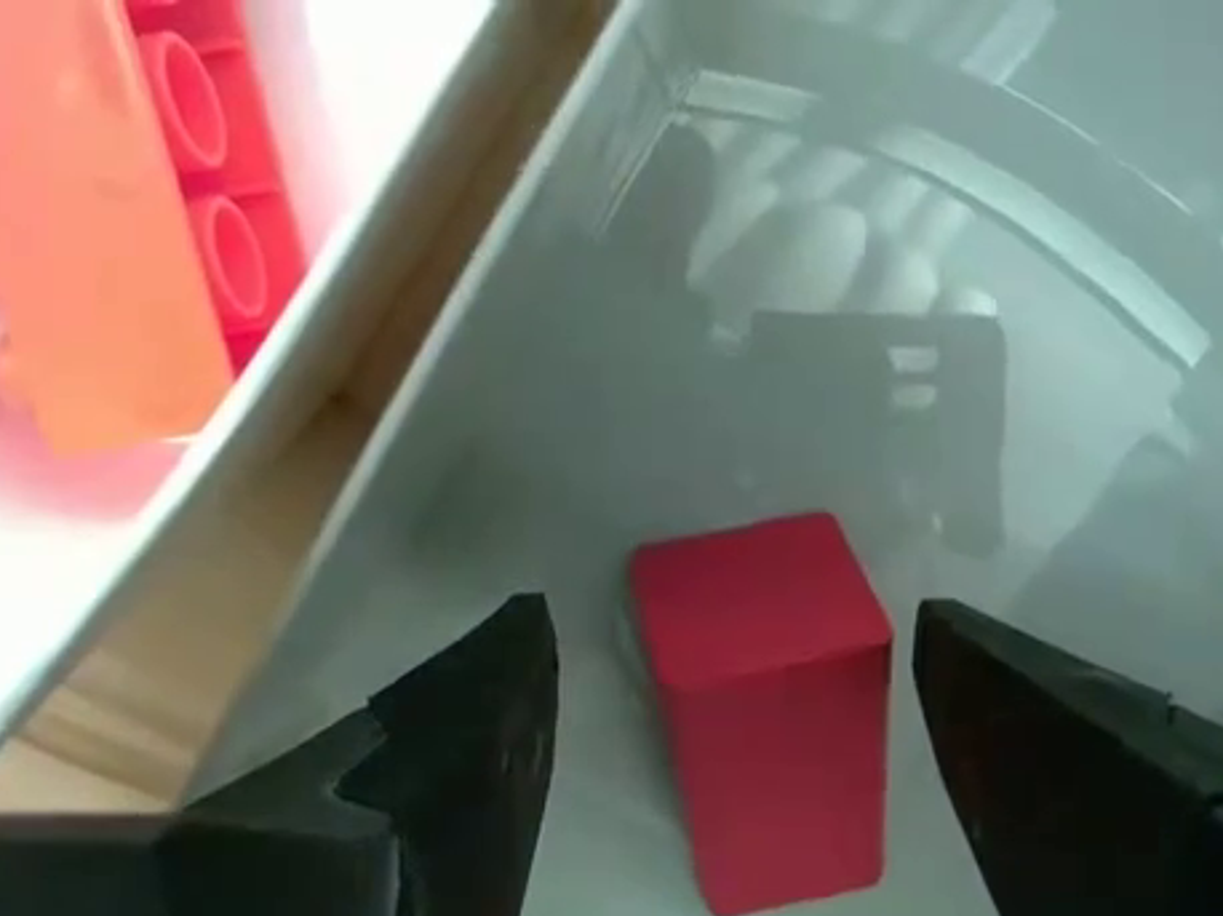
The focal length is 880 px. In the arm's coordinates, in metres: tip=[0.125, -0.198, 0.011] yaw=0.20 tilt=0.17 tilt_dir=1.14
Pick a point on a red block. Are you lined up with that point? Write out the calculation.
Red block: at (762, 698)
Going straight down, the gripper lands at: (744, 622)
Error right in the image ≈ 0.002 m
Error up in the image ≈ -0.009 m
Image right, in the arm's axes = (cos(yaw), sin(yaw)) = (cos(0.20), sin(0.20)) = (0.980, 0.199)
Image up, in the arm's axes = (-sin(yaw), cos(yaw)) = (-0.199, 0.980)
Move = error right * image right + error up * image up = 0.002 * (0.980, 0.199) + (-0.009) * (-0.199, 0.980) = (0.004, -0.008) m
Target = tip + move = (0.125, -0.198) + (0.004, -0.008) = (0.129, -0.206) m
Length of the move = sqrt(0.004^2 + (-0.008)^2) = 0.009 m
Lined up (within 0.02 m)? 0.009 < 0.02, so yes
